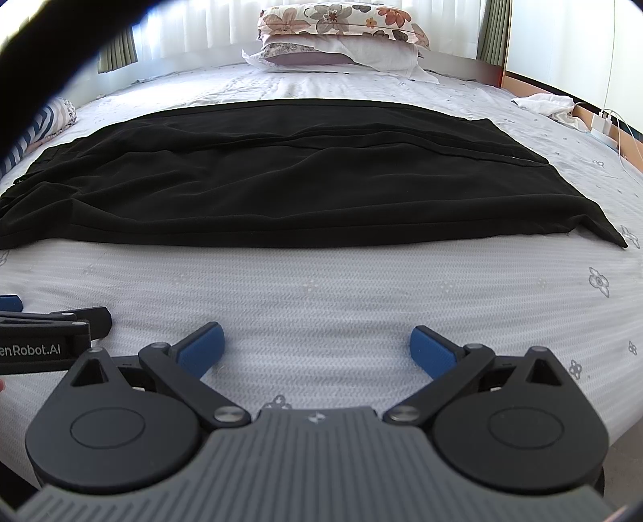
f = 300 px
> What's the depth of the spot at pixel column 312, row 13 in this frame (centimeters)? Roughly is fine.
88 centimeters.
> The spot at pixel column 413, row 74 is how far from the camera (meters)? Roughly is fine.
1.02 meters.
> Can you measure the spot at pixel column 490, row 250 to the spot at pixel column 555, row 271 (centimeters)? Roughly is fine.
6 centimeters.
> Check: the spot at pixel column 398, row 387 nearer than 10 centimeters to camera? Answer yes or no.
No.
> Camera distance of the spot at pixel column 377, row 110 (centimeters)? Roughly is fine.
47 centimeters.
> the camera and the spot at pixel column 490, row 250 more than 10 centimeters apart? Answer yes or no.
Yes.
